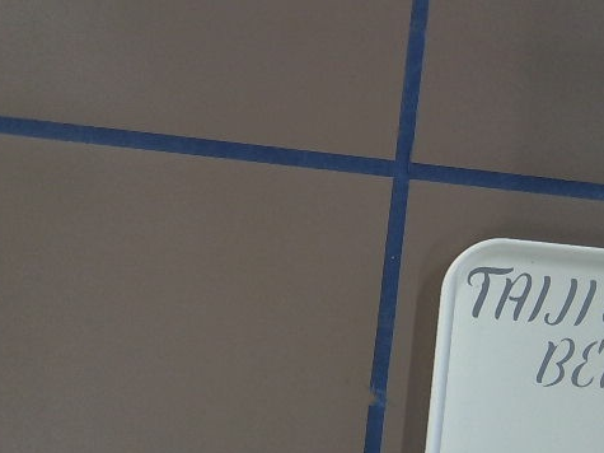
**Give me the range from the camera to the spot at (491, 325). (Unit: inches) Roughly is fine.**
It's roughly 14 in from the lens.

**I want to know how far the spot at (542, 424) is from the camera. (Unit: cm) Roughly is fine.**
Estimated at 34 cm.

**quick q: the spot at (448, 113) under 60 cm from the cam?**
Yes

